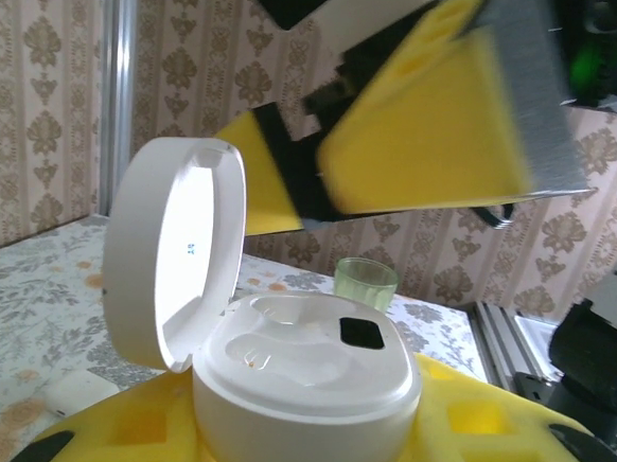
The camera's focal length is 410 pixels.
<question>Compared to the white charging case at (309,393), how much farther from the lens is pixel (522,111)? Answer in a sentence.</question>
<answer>From the viewpoint, pixel (522,111) is farther than the white charging case at (309,393) by approximately 2.4 centimetres.</answer>
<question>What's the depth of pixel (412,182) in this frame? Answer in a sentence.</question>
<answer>The estimated depth of pixel (412,182) from the camera is 8.3 centimetres.</answer>
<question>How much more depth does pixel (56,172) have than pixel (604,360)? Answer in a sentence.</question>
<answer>The range offset of pixel (56,172) beyond pixel (604,360) is 31.2 centimetres.</answer>
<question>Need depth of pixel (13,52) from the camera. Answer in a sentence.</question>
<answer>The distance between the lens and pixel (13,52) is 56.3 centimetres.</answer>
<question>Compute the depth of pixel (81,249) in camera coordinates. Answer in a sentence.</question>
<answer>The distance from the camera to pixel (81,249) is 64.3 centimetres.</answer>
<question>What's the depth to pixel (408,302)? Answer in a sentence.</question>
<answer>From the lens, pixel (408,302) is about 68.6 centimetres away.</answer>
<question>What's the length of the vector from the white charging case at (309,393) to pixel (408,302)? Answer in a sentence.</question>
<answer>Between the white charging case at (309,393) and pixel (408,302), the distance is 65.7 centimetres.</answer>
